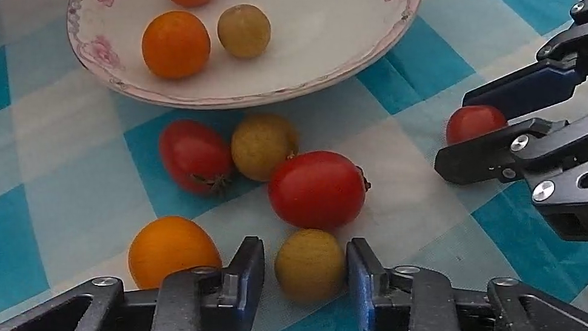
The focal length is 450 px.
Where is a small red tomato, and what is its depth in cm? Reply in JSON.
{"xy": [196, 156], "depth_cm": 17.0}
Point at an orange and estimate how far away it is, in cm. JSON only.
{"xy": [173, 244], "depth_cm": 14.2}
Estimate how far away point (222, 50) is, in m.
0.21
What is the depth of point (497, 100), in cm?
17.7
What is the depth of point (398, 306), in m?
0.10
